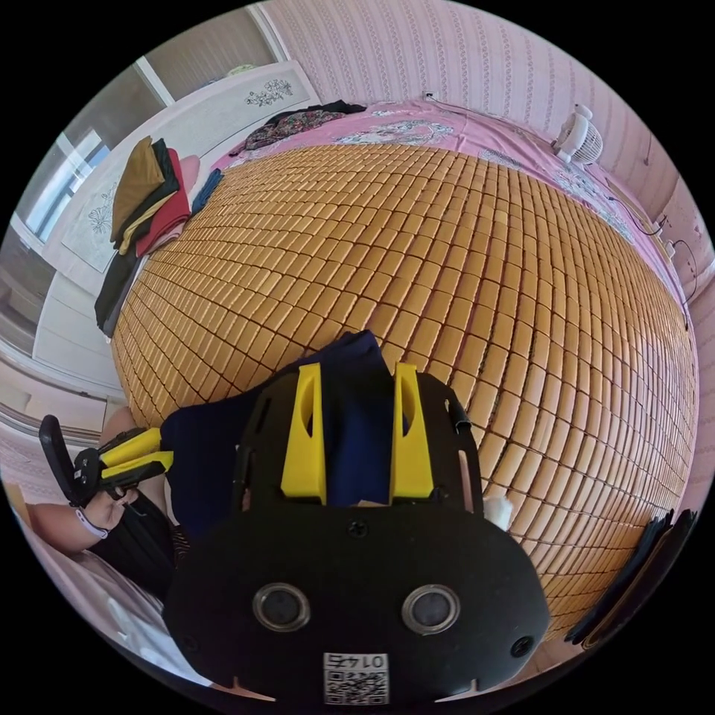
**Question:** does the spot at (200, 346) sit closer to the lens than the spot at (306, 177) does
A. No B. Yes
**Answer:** B

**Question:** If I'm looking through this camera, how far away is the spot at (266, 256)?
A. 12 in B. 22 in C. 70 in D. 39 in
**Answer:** A

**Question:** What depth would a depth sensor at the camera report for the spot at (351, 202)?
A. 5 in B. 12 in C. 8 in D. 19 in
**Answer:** B

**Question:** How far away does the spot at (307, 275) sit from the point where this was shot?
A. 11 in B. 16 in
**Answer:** A

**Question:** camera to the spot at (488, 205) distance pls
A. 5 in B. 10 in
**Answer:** B

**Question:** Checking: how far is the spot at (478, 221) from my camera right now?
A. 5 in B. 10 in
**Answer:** B

